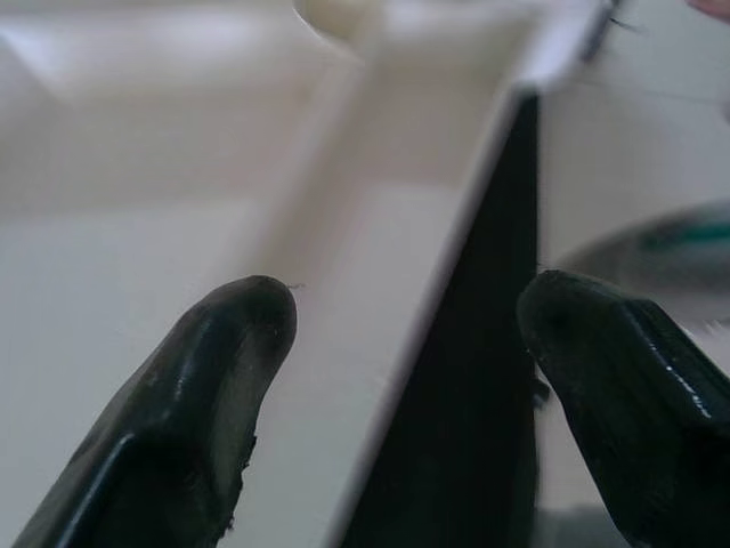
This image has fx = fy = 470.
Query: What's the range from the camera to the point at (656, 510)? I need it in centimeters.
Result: 6.2 cm
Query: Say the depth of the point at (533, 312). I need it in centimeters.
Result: 9.5 cm
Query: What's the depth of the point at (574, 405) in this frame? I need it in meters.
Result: 0.080 m
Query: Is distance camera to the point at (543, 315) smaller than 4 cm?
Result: No
